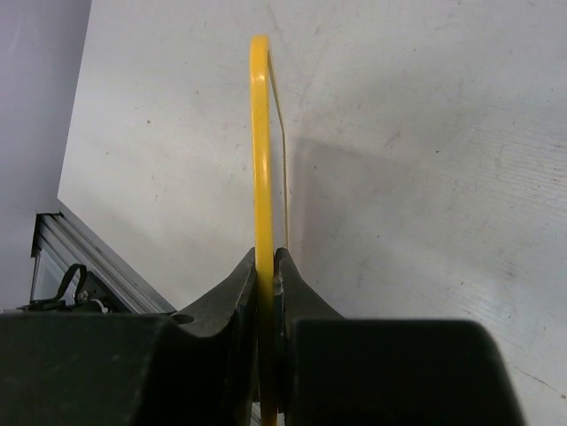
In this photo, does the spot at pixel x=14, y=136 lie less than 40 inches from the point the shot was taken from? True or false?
true
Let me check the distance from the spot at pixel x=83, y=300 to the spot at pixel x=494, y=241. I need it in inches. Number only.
23.7
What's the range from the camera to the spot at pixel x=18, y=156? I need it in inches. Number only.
25.0
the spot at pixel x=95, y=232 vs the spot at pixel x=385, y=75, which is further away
spot at pixel x=95, y=232
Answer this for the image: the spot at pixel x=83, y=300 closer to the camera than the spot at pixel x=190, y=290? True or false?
false
